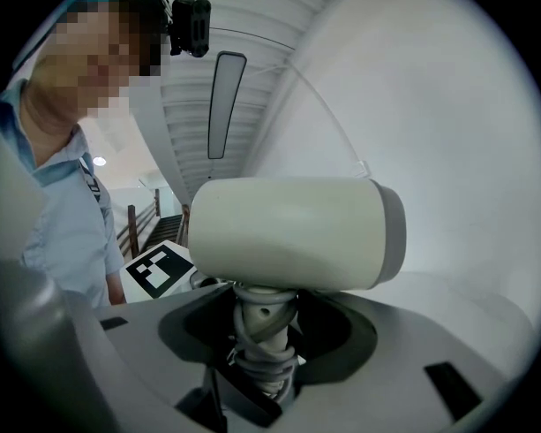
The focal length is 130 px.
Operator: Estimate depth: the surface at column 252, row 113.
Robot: 4.7 ft.
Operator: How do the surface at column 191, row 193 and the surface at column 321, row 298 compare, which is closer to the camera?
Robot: The surface at column 321, row 298.
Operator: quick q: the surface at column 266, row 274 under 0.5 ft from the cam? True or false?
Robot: True.
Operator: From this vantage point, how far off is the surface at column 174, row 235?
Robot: 10.9 ft.
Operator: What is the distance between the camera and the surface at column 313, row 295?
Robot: 0.2 ft.
